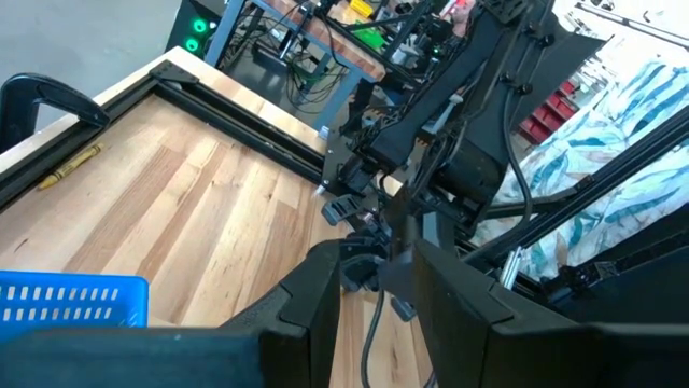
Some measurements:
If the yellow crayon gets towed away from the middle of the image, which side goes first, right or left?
left
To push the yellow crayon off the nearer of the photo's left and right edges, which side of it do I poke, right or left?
right
